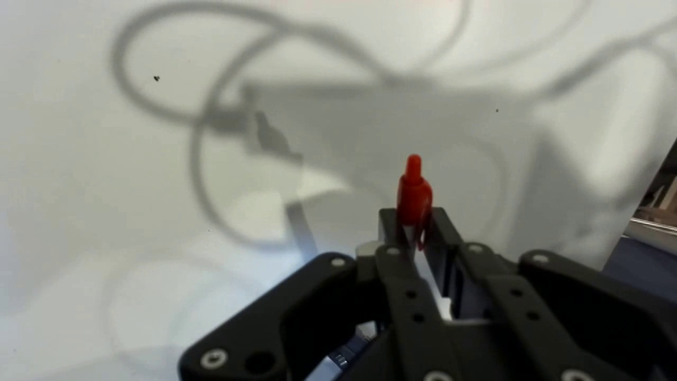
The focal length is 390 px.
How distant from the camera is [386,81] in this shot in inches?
9.62

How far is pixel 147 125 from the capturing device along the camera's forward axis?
9.00 inches

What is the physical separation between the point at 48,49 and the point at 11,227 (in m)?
0.113

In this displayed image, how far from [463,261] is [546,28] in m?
0.202

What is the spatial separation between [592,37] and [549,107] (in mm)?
50

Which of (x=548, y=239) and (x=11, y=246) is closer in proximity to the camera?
(x=11, y=246)

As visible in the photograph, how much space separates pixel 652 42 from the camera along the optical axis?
0.267 m

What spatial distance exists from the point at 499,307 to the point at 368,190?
0.182m

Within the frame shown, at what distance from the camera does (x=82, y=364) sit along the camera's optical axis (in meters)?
0.285

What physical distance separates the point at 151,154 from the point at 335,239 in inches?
5.23

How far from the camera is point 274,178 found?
25.6cm

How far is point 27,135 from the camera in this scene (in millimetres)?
219

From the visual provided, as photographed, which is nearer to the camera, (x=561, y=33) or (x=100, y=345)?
(x=561, y=33)

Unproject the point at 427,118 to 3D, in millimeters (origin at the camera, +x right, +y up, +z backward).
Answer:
(57, 49, -259)

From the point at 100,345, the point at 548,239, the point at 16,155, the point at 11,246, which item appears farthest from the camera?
the point at 548,239

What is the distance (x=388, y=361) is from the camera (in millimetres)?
84

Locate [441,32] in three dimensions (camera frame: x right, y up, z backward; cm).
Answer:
(6.2, 9.9, -23.8)

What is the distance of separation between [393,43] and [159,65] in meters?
0.136

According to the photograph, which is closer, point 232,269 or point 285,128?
point 285,128

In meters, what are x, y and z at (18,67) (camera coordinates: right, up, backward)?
(-0.170, 0.066, -0.205)

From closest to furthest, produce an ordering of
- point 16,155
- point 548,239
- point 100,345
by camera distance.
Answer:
point 16,155, point 100,345, point 548,239

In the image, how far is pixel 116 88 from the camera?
218 millimetres

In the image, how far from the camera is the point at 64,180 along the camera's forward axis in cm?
23.2
